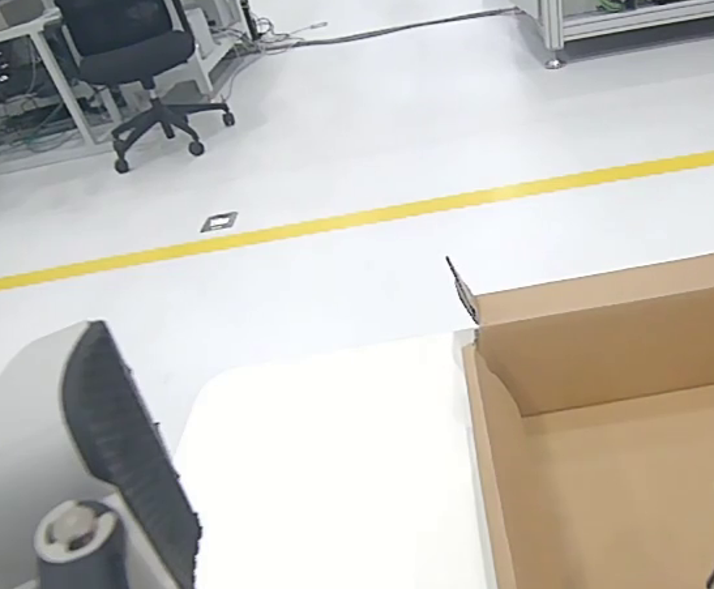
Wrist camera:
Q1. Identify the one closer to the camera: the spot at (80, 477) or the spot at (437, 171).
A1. the spot at (80, 477)

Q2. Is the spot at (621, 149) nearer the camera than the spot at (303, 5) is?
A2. yes

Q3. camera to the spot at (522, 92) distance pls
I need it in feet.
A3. 9.1 ft

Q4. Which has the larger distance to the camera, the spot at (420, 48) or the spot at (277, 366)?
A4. the spot at (420, 48)

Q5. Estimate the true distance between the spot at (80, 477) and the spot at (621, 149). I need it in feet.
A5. 7.8 ft

